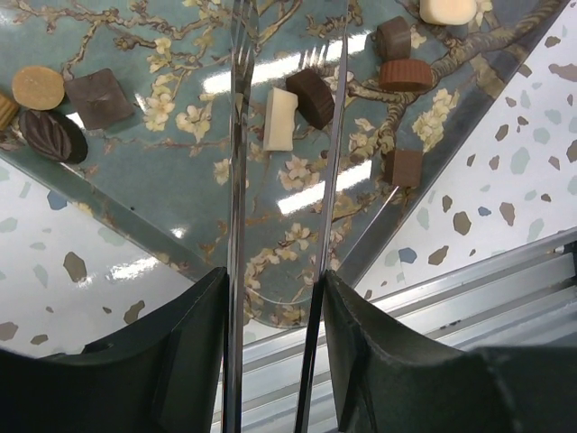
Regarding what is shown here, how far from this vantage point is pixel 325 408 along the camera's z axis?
26.6 centimetres

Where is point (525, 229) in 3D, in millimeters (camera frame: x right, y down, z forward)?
(185, 8, 279)

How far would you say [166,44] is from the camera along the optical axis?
0.681ft

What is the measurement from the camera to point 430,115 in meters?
0.245

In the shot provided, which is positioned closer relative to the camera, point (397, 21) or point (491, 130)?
point (397, 21)

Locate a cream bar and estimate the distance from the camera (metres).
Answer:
(280,118), 0.207 metres

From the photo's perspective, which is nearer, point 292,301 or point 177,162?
point 177,162

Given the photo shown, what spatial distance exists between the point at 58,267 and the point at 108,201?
0.183ft

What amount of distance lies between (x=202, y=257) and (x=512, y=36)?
0.875 ft

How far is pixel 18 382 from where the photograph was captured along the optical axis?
0.038 meters

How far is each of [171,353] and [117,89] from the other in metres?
0.169

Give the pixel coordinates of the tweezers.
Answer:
[236, 180]

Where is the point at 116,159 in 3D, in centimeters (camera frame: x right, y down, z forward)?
(-10.9, -3.7, 21.4)

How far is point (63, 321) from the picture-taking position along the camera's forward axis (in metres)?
0.227

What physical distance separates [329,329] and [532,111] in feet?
0.831

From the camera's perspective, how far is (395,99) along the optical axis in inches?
9.36

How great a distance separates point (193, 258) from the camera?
0.749ft

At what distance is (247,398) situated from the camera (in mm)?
254
